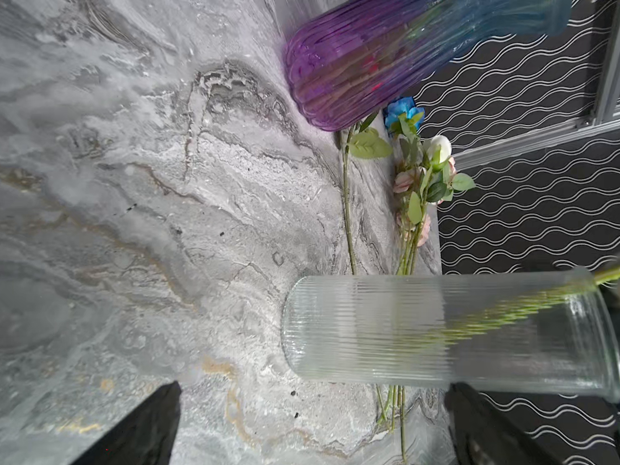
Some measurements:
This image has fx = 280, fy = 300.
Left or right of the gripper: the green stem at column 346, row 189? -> From what I can see, right.
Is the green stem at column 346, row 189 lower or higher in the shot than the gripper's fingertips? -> The green stem at column 346, row 189 is higher in the shot.
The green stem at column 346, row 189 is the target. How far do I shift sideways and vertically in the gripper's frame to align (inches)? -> It's 1.7 inches to the right and 1.0 inches down in the gripper's frame.
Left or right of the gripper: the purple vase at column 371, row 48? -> From what I can see, right.
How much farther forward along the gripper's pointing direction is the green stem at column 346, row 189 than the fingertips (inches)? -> It's 11.4 inches.
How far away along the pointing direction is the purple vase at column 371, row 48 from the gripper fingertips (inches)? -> About 9.0 inches along the axis.
